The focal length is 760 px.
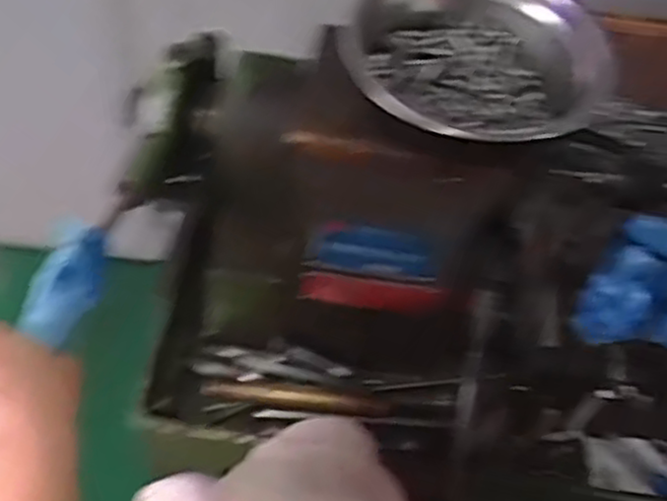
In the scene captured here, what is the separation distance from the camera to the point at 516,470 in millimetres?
675

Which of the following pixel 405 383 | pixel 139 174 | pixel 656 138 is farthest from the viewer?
pixel 656 138

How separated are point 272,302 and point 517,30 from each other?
0.980 ft

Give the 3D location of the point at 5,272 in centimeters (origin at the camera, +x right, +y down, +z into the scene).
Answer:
(-63.7, 4.3, 144.9)

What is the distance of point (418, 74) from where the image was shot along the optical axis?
0.531m

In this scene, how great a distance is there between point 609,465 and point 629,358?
0.187m

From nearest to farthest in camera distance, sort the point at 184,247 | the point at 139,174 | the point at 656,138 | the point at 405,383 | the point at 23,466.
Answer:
the point at 23,466 → the point at 139,174 → the point at 184,247 → the point at 405,383 → the point at 656,138

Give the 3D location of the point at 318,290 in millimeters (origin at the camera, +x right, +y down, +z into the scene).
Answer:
(-13, 34, 640)

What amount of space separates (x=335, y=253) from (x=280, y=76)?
14.6cm

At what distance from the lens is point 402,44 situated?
1.789 feet

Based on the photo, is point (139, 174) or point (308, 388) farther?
point (308, 388)

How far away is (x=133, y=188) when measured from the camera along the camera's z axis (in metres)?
0.544

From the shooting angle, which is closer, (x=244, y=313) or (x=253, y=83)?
(x=253, y=83)

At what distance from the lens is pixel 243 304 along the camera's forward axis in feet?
2.224

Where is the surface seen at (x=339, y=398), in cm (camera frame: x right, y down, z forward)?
(0.5, 13.4, 68.8)

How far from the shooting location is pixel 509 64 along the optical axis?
0.550m

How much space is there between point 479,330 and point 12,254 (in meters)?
1.104

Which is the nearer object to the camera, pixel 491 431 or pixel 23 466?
pixel 23 466

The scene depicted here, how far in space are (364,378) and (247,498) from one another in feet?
1.009

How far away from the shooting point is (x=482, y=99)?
531 mm

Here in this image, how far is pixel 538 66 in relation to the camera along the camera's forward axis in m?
0.552

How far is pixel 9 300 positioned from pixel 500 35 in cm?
119.3

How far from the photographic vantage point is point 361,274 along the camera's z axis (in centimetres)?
62.1
